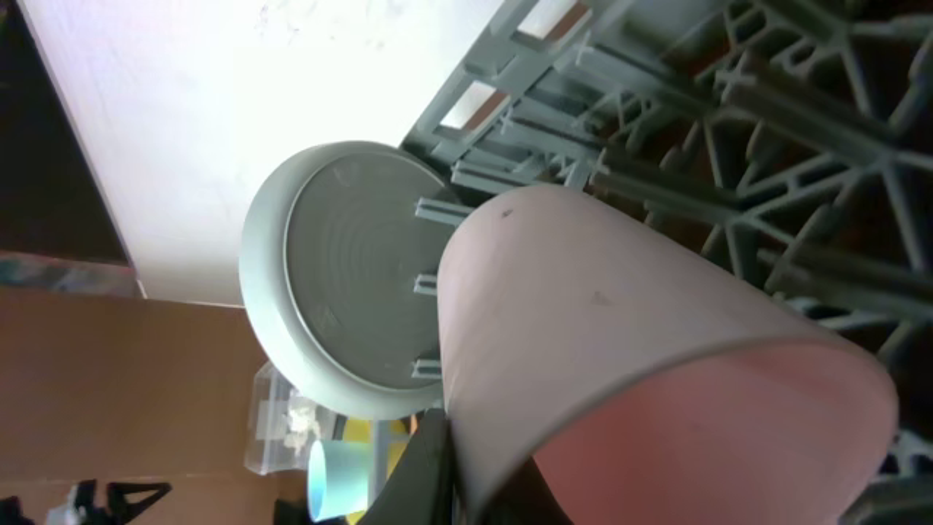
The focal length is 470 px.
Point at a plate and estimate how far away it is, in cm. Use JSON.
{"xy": [343, 285], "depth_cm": 26.8}
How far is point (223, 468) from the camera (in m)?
1.104
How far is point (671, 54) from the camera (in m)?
0.243
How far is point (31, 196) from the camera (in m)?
0.650
